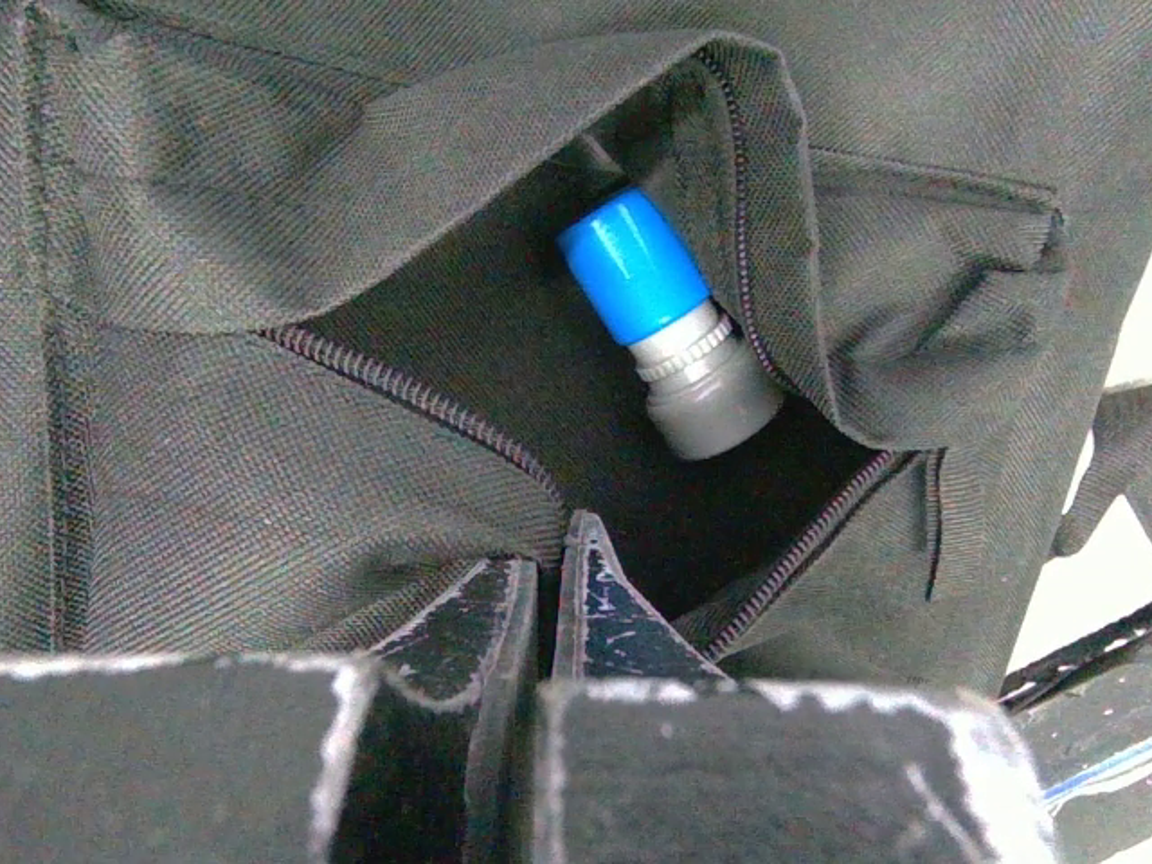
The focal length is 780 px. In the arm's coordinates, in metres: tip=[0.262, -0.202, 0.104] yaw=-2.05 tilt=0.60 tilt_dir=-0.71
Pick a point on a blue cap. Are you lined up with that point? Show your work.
Blue cap: pixel (627, 252)
Where the gripper would land if it went straight down: (540, 444)
Offset right in the picture ≈ 0.019 m
Offset up in the picture ≈ 0.048 m
Picture right, in the arm's axes = (cos(yaw), sin(yaw)) = (cos(-2.05), sin(-2.05)) = (-0.461, -0.887)
Picture up, in the arm's axes = (-sin(yaw), cos(yaw)) = (0.887, -0.461)
Move = offset right · picture right + offset up · picture up = 0.019 · (-0.461, -0.887) + 0.048 · (0.887, -0.461) = (0.034, -0.039) m
Goal = tip + move = (0.262, -0.202) + (0.034, -0.039) = (0.296, -0.241) m
Distance to move = √(0.034² + (-0.039)²) = 0.052 m
Lined up (within 0.02 m)? 0.052 ≥ 0.02, so no
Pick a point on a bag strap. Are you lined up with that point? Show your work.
Bag strap: pixel (1140, 468)
Where the gripper would land if it went straight down: (540, 444)
Offset right in the picture ≈ 0.212 m
Offset up in the picture ≈ -0.028 m
Picture right, in the arm's axes = (cos(yaw), sin(yaw)) = (cos(-2.05), sin(-2.05)) = (-0.461, -0.887)
Picture up, in the arm's axes = (-sin(yaw), cos(yaw)) = (0.887, -0.461)
Move = offset right · picture right + offset up · picture up = 0.212 · (-0.461, -0.887) + (-0.028) · (0.887, -0.461) = (-0.123, -0.175) m
Goal = tip + move = (0.262, -0.202) + (-0.123, -0.175) = (0.139, -0.377) m
Distance to move = √((-0.123)² + (-0.175)²) = 0.214 m
Lined up (within 0.02 m)? 0.214 ≥ 0.02, so no
